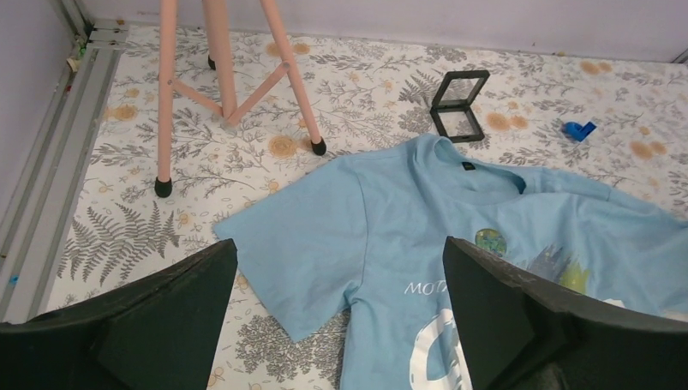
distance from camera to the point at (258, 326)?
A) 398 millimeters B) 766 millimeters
A
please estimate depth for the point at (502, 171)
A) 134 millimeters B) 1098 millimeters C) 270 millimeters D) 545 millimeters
D
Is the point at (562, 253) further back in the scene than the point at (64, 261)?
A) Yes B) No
A
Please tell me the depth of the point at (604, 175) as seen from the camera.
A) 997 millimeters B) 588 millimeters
B
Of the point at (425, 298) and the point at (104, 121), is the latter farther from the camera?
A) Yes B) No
A
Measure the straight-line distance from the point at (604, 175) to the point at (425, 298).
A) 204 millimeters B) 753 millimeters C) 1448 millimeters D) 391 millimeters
D
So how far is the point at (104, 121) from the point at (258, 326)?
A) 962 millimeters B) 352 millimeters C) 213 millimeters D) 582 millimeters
B
